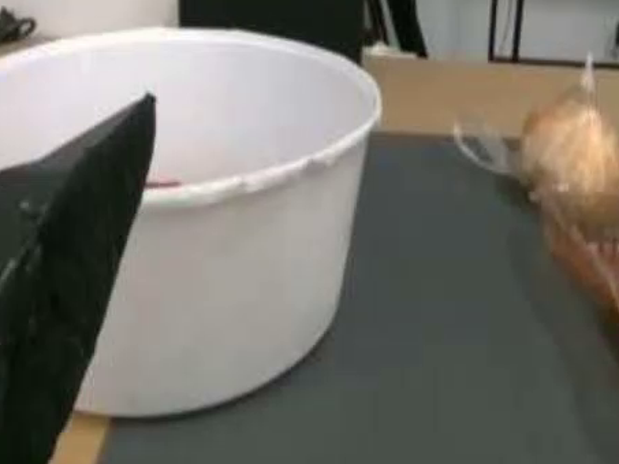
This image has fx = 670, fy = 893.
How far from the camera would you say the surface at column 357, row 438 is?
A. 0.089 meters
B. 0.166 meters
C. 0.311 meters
C
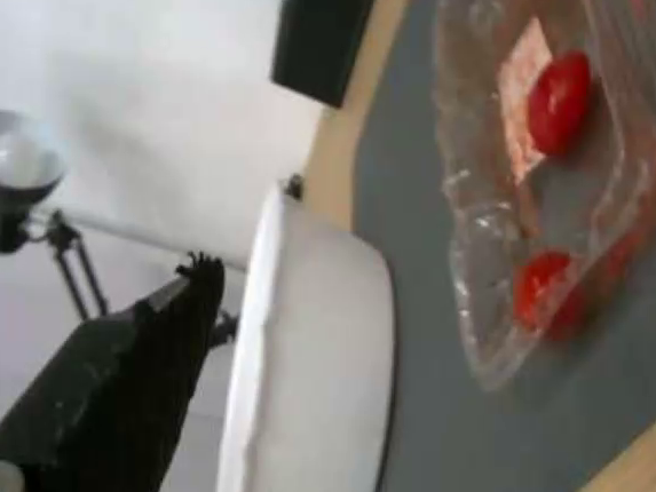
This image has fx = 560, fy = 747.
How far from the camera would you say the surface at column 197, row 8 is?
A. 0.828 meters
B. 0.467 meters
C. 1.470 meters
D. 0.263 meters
A
